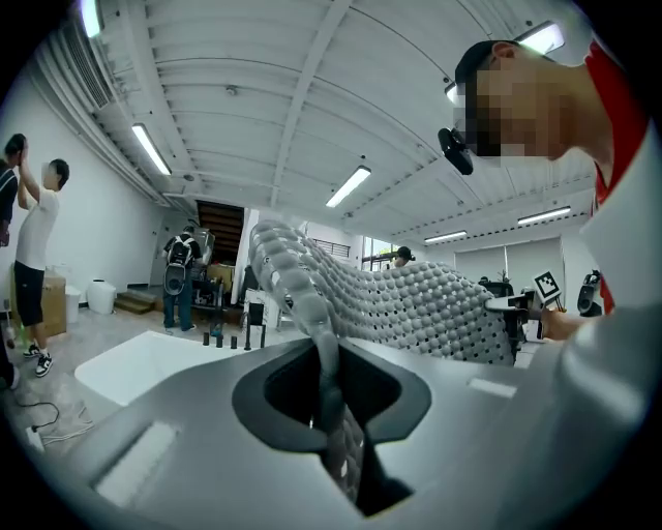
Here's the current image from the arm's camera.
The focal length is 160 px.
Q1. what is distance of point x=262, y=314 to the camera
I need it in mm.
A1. 2930 millimetres

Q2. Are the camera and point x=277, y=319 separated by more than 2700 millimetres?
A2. Yes

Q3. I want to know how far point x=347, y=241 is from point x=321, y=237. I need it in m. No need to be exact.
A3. 0.73 metres

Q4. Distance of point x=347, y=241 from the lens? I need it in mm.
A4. 4295 millimetres

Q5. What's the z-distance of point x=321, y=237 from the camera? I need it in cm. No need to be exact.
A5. 414 centimetres

